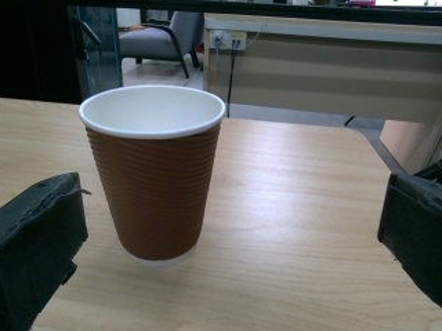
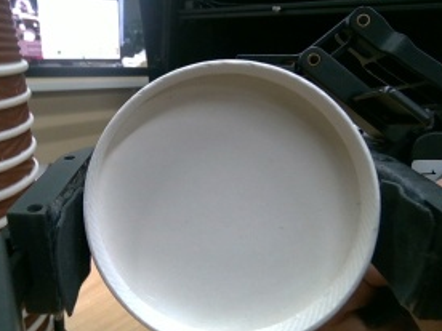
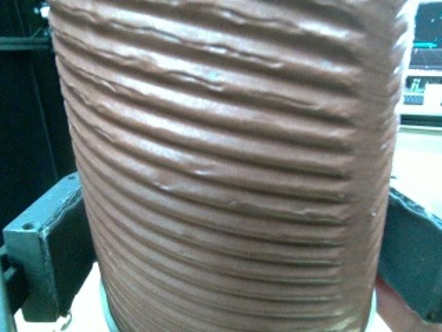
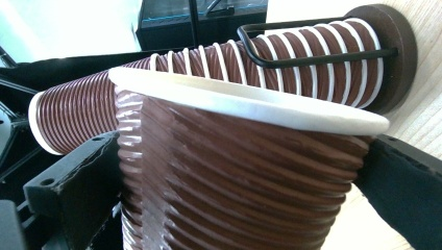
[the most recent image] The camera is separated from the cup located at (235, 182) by 2.2 inches.
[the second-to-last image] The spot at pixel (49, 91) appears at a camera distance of 43.5 inches.
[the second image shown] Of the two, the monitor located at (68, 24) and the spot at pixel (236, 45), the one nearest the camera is the spot at pixel (236, 45).
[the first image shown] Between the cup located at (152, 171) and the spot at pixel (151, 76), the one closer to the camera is the cup located at (152, 171).
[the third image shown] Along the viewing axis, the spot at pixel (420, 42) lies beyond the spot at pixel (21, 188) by 19.0 inches.
